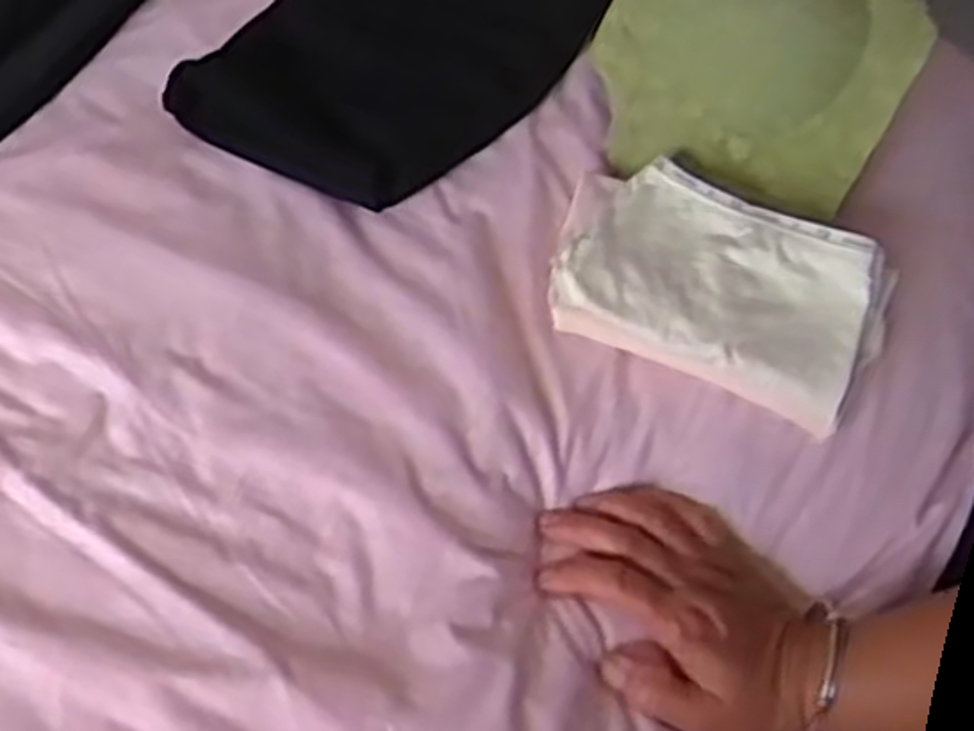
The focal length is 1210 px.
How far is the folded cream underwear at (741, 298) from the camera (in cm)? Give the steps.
Edges: (564, 221), (878, 353)
Real size ≈ 18.8 cm
Apparent size = √((878 − 564)² + (353 − 221)²) = 341 px
Depth = focal length × real size ÷ apparent size = 1210 × 18.8 ÷ 341 = 66.7 cm
